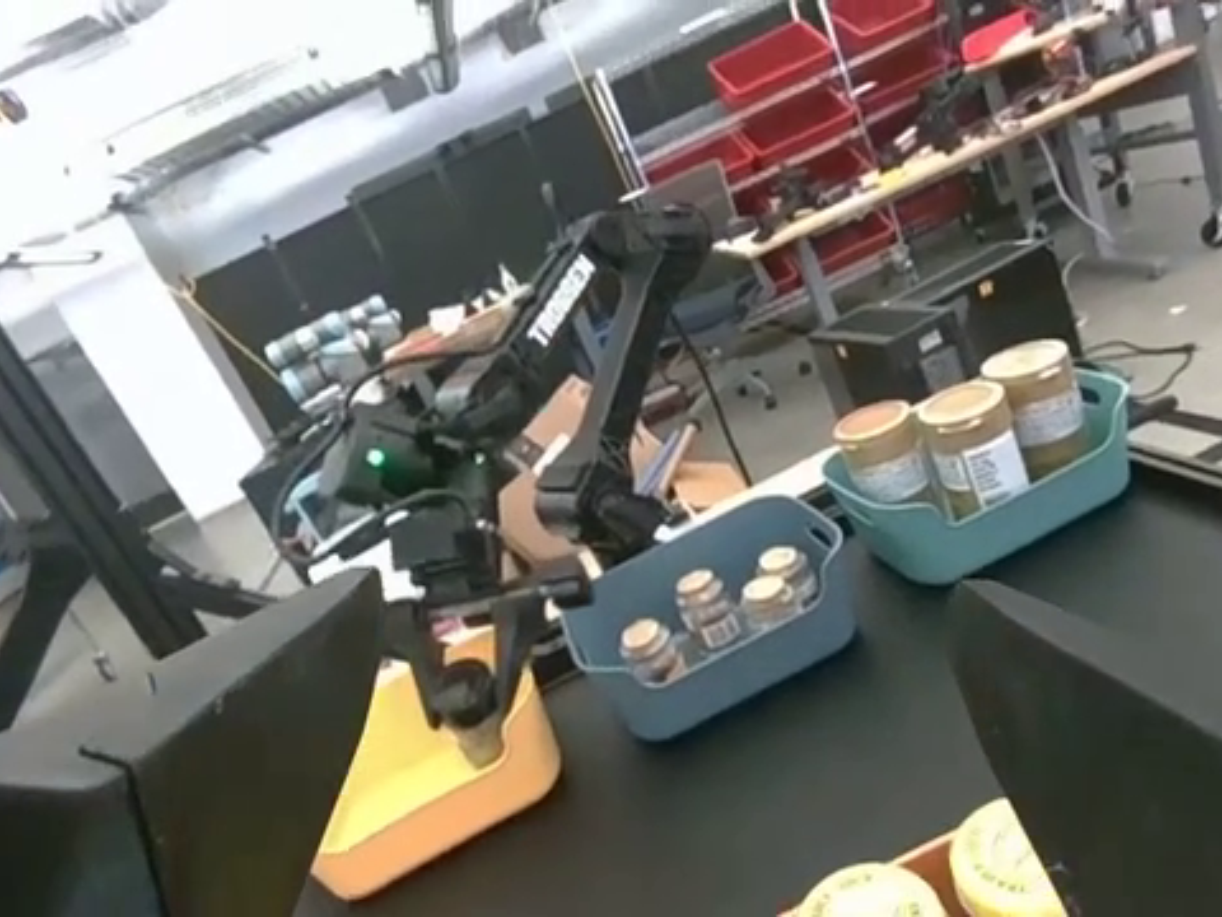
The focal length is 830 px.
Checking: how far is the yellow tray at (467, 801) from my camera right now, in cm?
It's about 55.0 centimetres away.
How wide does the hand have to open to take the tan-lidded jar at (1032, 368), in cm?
About 4.9 centimetres, judging by the image.
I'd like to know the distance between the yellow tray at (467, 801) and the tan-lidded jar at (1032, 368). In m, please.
Around 0.499 metres, point to point.
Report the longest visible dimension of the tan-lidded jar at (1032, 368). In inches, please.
3.7 inches.
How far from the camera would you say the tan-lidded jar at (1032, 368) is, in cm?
Approximately 58.9 centimetres.
